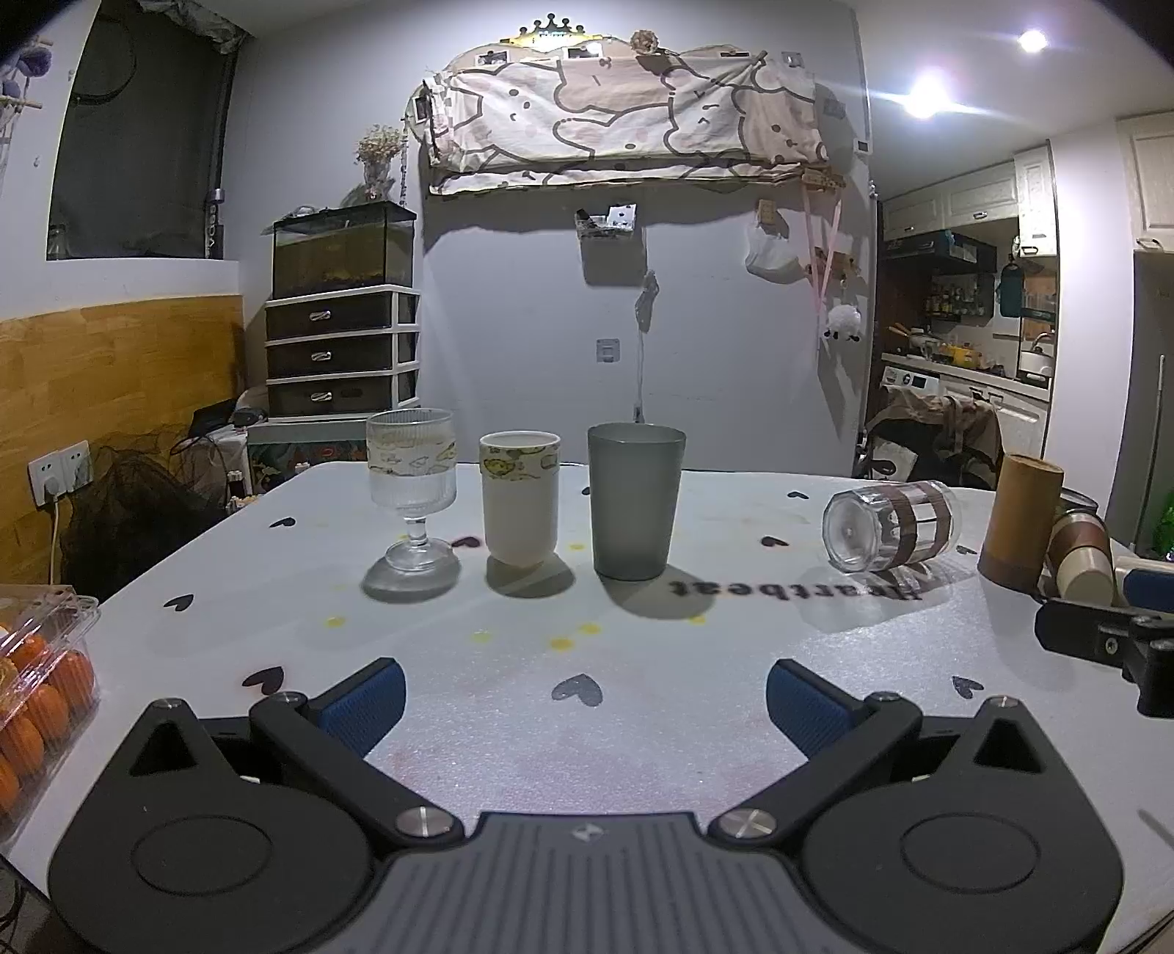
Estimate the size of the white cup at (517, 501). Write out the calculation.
Real span: about 11.0 cm
Edges: (516, 566), (520, 431)
Span in the image = sqrt((520 - 516)^2 + (566 - 431)^2) = 135 px
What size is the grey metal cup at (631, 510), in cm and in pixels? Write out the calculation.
Real span: about 12.2 cm
Edges: (627, 579), (637, 424)
Span in the image = sqrt((637 - 627)^2 + (579 - 424)^2) = 155 px
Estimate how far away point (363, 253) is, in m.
0.99
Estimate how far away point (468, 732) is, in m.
0.26
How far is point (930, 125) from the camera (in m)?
1.41
